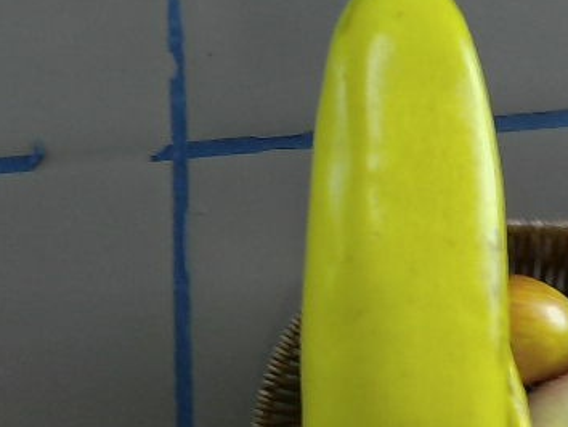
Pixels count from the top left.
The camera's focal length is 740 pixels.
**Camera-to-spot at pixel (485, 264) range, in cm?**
13.4cm

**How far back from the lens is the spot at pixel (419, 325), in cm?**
13.0cm

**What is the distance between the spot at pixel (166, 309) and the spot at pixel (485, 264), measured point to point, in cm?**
32.1cm

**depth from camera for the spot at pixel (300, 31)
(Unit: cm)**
43.8cm

